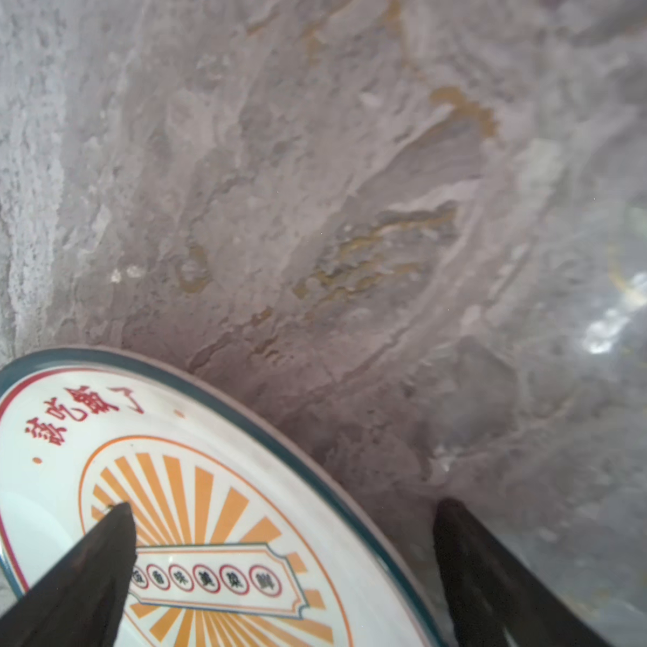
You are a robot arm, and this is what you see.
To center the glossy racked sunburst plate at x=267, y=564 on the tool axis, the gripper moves 0.5 centimeters to the left and 3.1 centimeters down.
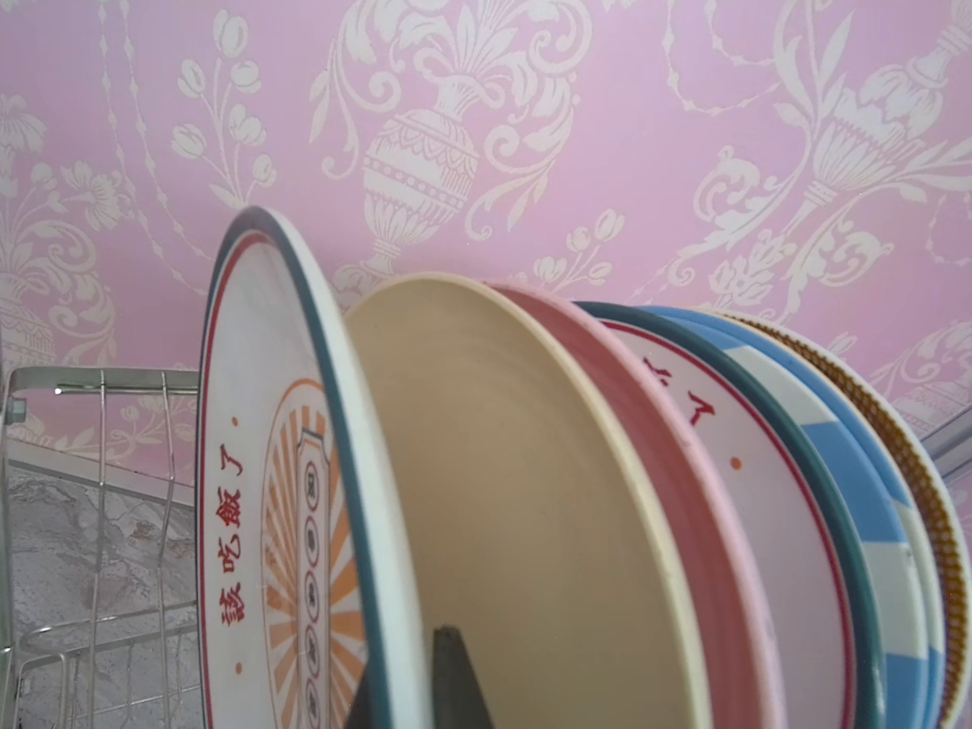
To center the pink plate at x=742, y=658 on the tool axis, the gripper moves 6.0 centimeters to the right and 0.1 centimeters up.
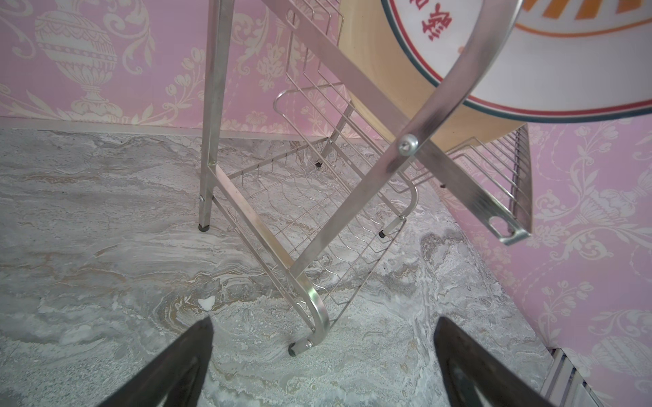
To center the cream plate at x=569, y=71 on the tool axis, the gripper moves 13.1 centimeters to the right and 9.1 centimeters up.
